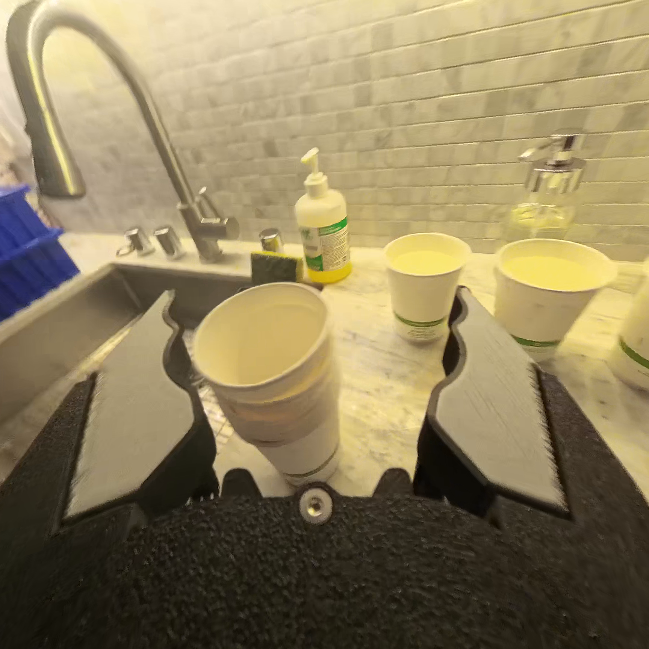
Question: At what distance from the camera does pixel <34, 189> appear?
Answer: 32.6 inches.

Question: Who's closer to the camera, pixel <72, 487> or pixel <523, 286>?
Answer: Pixel <72, 487>.

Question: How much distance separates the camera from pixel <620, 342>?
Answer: 11.6 inches.

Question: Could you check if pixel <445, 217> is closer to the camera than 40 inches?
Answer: Yes.

